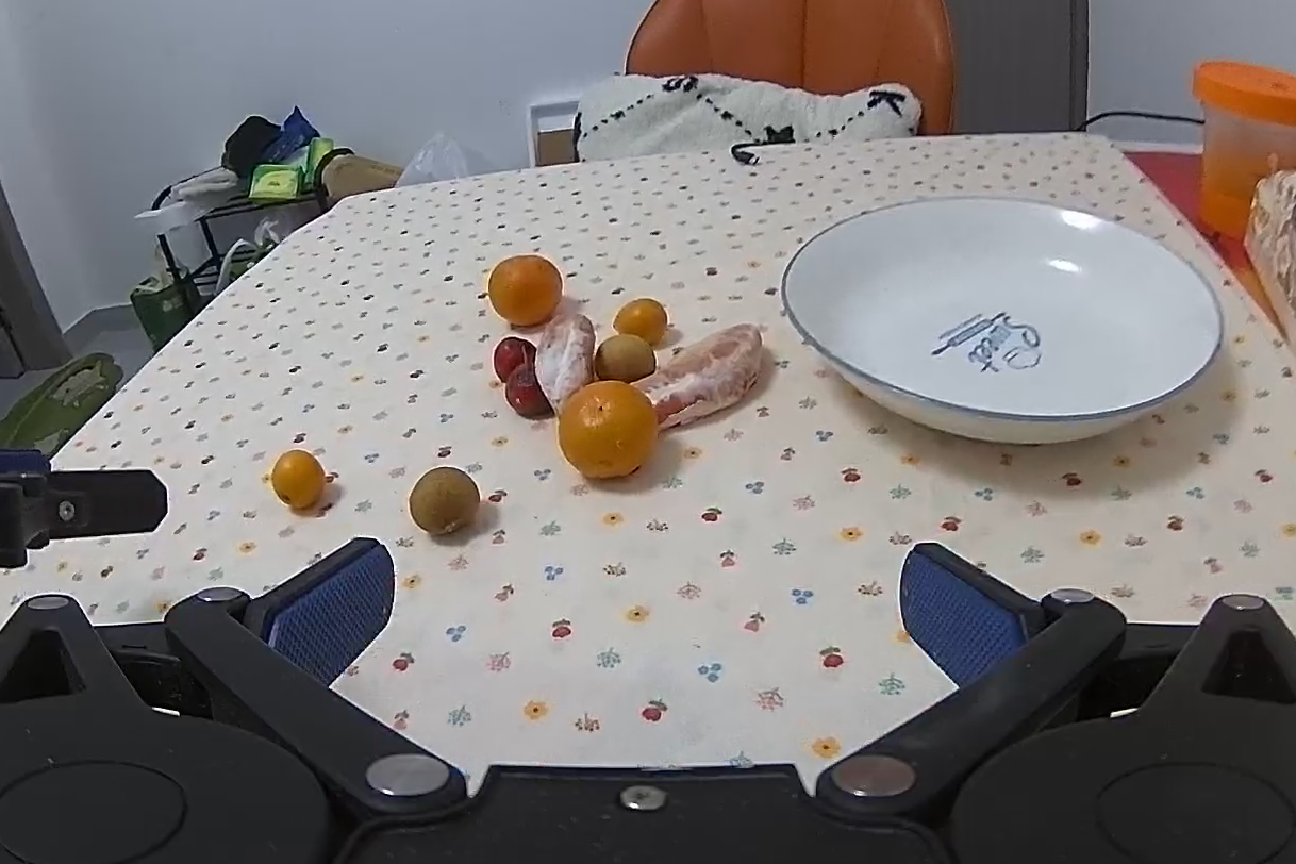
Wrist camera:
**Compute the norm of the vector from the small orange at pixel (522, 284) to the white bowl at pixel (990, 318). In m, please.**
about 0.243 m

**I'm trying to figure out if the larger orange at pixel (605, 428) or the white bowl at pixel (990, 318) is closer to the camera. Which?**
the larger orange

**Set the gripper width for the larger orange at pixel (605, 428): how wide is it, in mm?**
about 39 mm

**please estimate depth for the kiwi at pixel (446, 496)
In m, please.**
about 0.294 m

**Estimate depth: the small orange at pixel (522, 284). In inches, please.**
about 16.7 in

